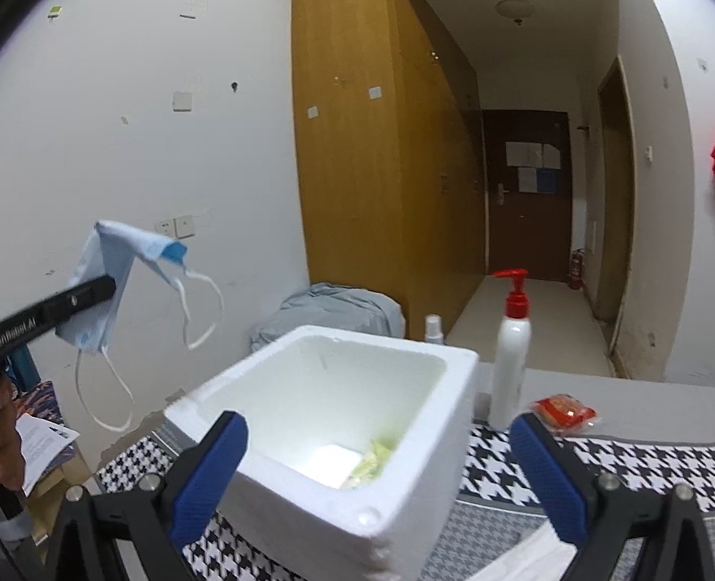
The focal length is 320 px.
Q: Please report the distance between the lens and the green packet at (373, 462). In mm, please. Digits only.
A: 264
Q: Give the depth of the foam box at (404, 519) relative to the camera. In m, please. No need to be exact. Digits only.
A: 0.12
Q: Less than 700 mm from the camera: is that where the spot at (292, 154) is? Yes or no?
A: no
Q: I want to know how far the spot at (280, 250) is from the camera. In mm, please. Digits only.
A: 1576
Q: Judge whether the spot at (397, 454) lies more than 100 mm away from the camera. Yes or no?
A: yes
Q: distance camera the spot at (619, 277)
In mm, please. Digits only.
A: 1959
